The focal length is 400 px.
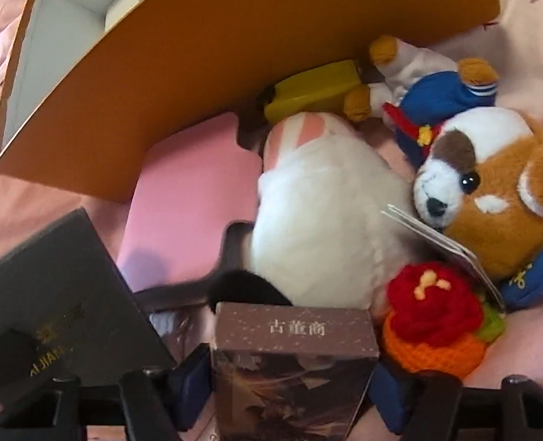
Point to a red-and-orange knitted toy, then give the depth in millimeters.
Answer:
(433,325), 119 millimeters

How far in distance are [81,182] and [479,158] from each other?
0.232 metres

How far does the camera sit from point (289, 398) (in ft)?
0.374

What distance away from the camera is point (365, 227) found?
141 millimetres

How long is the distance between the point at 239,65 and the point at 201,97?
2.9 cm

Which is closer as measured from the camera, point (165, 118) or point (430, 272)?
point (430, 272)

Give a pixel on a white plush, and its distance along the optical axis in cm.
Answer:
(326, 228), 14.2 cm

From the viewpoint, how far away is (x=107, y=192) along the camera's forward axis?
0.887ft

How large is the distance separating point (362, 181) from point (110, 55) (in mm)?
121

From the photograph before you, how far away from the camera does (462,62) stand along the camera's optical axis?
13.6cm

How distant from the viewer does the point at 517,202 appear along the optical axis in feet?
0.363

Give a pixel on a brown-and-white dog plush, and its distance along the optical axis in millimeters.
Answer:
[493, 195], 115 millimeters

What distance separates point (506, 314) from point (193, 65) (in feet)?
0.553

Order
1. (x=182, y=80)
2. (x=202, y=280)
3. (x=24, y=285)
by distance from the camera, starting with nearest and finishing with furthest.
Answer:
(x=24, y=285) < (x=202, y=280) < (x=182, y=80)

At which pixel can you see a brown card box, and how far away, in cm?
[292,368], 10.9 cm

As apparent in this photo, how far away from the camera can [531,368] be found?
104 millimetres

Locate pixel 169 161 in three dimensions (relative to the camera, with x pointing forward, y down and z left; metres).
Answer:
(0.214, -0.032, 0.055)

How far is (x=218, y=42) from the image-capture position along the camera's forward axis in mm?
169

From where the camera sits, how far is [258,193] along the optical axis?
0.580ft

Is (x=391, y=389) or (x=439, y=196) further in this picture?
(x=439, y=196)

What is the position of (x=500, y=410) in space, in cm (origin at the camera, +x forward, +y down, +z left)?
(7.0, 3.9, -4.9)
